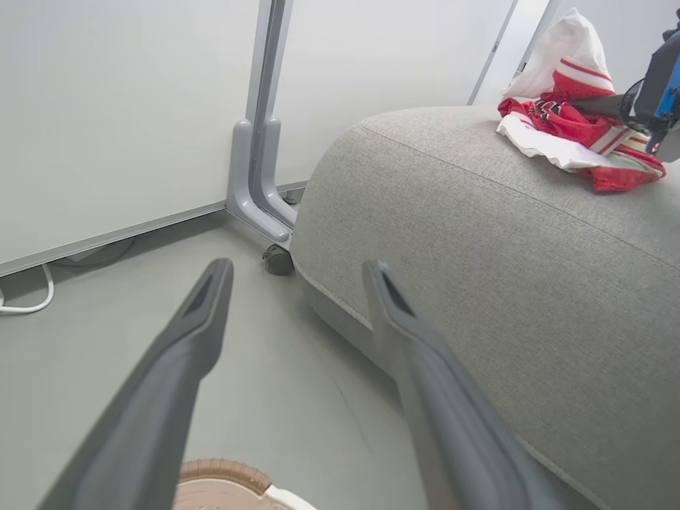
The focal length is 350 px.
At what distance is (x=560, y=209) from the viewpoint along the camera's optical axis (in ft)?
1.03

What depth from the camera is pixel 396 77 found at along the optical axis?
92.0 centimetres

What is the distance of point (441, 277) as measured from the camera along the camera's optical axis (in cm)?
36.3

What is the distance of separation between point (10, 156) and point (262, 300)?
1.312 ft

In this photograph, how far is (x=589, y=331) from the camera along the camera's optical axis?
11.79 inches

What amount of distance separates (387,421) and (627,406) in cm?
27.5

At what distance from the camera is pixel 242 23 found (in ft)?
1.66

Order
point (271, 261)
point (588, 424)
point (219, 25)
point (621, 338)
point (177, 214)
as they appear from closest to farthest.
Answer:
point (621, 338)
point (588, 424)
point (219, 25)
point (177, 214)
point (271, 261)

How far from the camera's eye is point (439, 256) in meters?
0.36

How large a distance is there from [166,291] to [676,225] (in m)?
0.63

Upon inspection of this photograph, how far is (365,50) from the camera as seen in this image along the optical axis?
0.76m

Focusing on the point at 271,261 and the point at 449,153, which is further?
the point at 271,261

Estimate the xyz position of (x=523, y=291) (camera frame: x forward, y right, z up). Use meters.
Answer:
(0.322, 0.162, -0.032)

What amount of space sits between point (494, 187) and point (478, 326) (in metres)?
0.14

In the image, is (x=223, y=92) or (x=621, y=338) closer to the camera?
(x=621, y=338)

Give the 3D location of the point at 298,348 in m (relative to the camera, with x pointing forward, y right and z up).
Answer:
(0.546, -0.065, -0.146)

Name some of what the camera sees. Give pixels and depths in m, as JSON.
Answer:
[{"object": "seat garment", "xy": [571, 127], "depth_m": 0.368}, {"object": "partition panel", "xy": [34, 105], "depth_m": 0.351}]

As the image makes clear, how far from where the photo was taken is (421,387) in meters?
0.07
